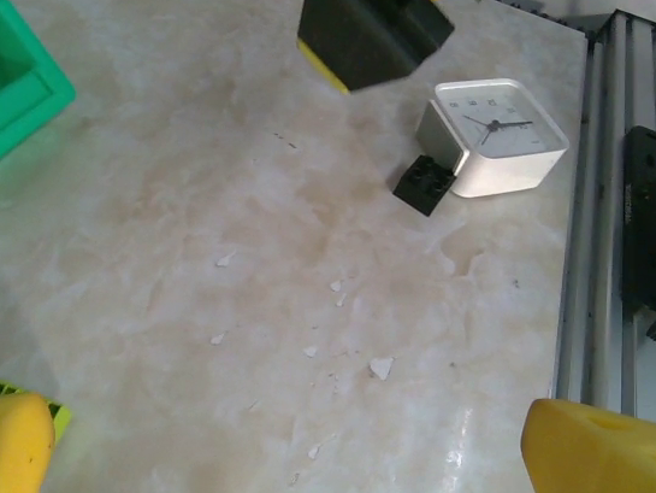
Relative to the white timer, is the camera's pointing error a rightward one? no
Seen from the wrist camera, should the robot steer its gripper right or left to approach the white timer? right
